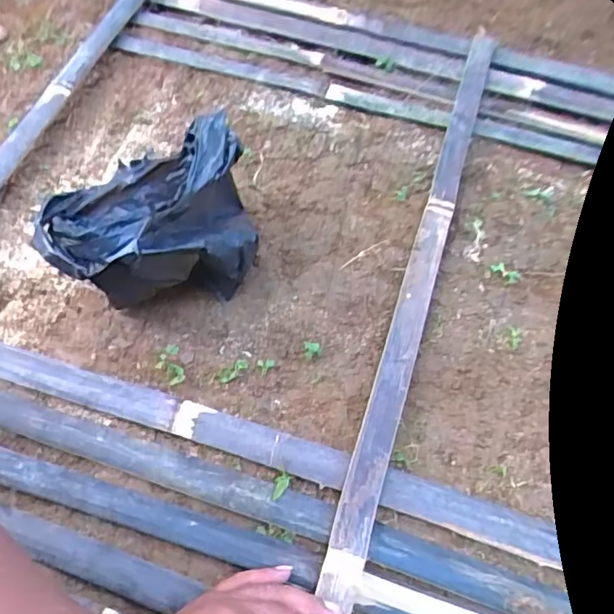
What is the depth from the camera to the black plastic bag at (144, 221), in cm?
52.9
